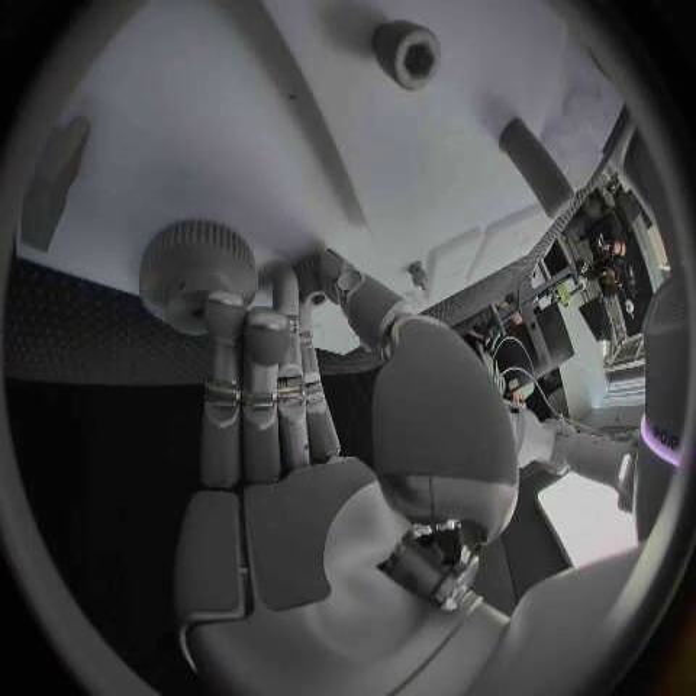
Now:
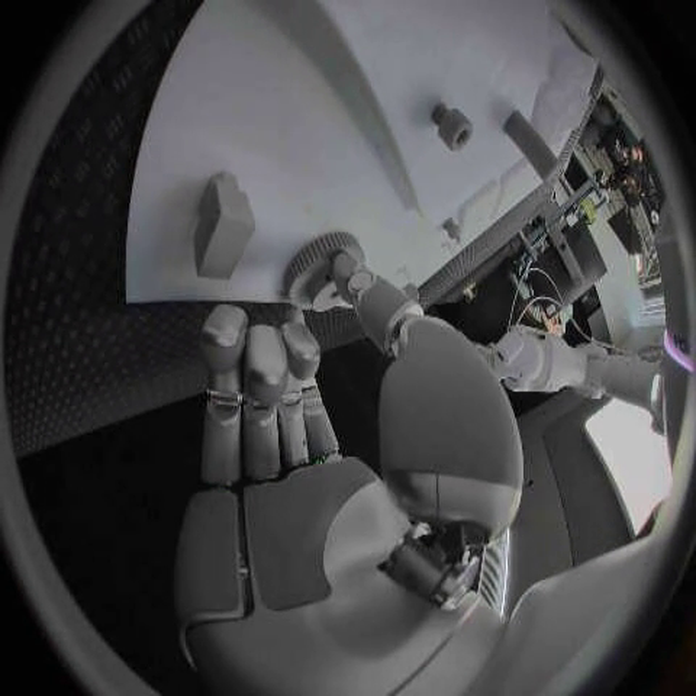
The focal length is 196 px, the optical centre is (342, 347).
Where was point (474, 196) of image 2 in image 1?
[451, 241]
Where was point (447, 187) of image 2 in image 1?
[415, 212]
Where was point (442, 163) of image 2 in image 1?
[409, 167]
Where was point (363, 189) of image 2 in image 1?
[273, 168]
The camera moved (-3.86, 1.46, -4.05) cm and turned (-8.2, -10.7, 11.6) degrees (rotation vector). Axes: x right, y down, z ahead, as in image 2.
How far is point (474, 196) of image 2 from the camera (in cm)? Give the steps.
In image 1: (451, 241)
Lens distortion: too large to triangulate
Depth ≈ 15.3 cm
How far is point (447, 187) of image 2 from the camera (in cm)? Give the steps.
In image 1: (415, 212)
Lens distortion: too large to triangulate
Depth ≈ 12.5 cm
